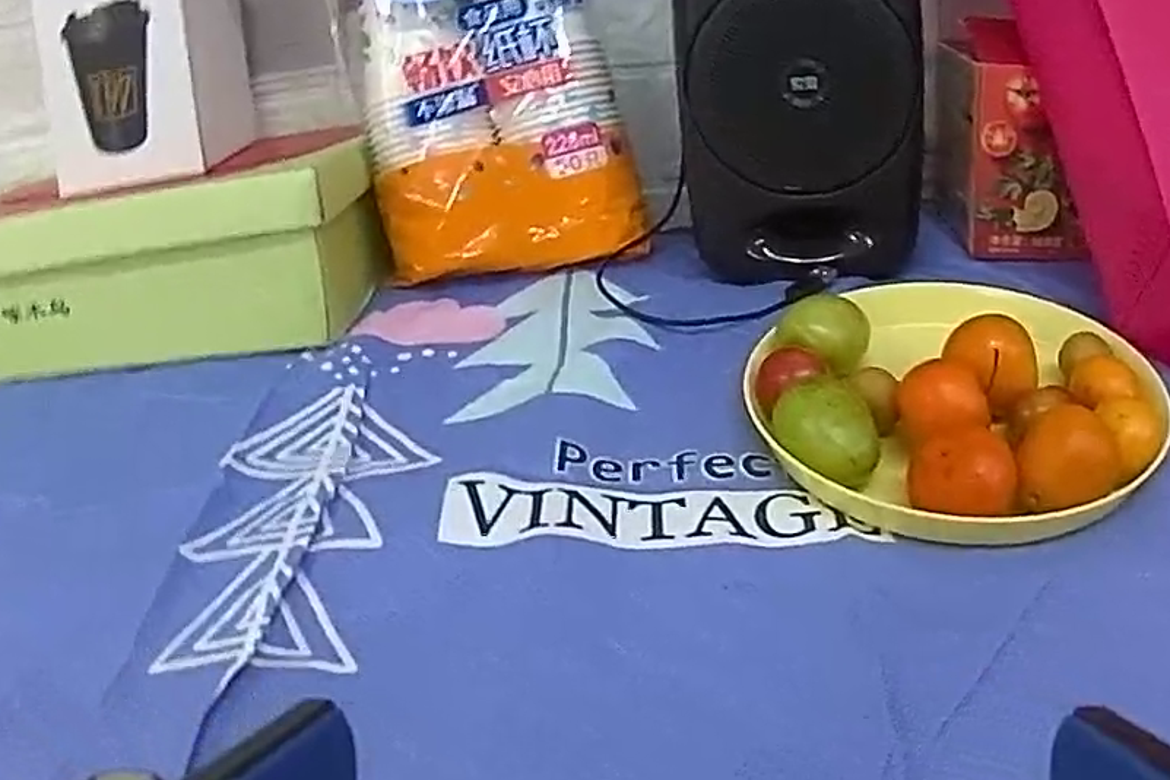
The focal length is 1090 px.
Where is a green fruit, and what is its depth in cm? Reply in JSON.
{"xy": [824, 425], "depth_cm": 41.4}
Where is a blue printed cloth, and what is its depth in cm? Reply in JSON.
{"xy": [687, 741], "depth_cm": 31.1}
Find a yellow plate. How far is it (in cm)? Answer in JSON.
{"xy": [906, 306], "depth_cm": 52.3}
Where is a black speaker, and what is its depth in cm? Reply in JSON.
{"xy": [801, 56], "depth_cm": 52.3}
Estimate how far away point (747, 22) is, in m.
0.516
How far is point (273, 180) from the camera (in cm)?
49.4
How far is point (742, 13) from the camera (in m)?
0.513
